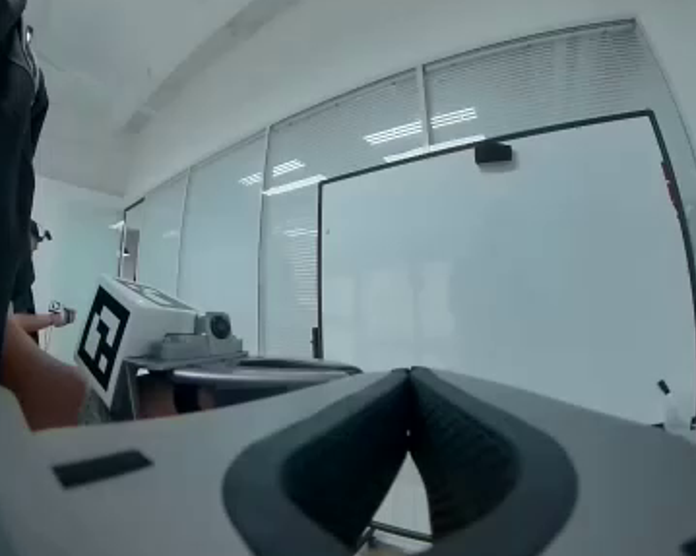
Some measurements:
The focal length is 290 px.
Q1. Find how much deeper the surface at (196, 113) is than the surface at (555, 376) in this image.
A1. Approximately 195.8 centimetres.

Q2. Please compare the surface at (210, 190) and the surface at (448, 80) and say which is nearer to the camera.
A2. The surface at (448, 80).

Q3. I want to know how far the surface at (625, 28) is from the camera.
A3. Approximately 66.1 centimetres.

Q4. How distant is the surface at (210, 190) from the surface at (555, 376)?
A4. Approximately 264.9 centimetres.

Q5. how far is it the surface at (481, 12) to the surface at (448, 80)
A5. Approximately 46.3 centimetres.

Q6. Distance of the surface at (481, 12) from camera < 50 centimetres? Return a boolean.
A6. False

